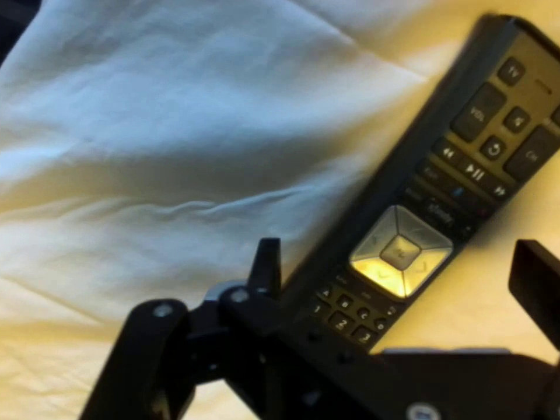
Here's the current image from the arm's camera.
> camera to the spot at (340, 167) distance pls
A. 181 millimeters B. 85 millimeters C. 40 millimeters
A
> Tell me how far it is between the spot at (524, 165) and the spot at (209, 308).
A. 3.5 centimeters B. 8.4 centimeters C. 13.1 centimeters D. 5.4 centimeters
C
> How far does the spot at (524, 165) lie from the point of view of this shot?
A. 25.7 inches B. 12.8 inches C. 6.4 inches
C
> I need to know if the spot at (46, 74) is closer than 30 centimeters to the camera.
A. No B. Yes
B
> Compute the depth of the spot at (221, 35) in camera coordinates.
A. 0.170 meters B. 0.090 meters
A
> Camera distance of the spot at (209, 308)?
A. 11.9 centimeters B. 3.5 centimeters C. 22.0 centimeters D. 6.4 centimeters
A
